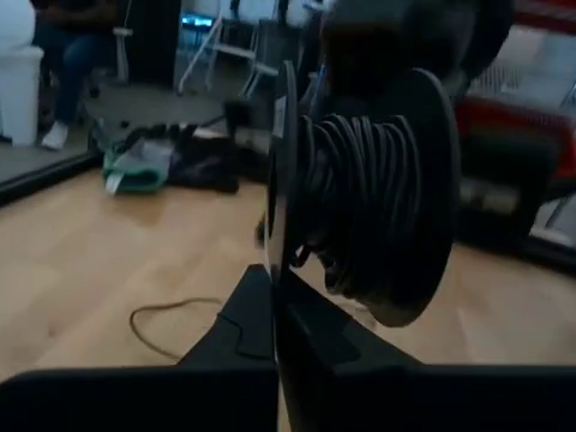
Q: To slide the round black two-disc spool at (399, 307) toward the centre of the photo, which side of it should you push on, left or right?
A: right
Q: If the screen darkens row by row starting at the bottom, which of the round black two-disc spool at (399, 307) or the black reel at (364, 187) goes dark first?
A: the round black two-disc spool
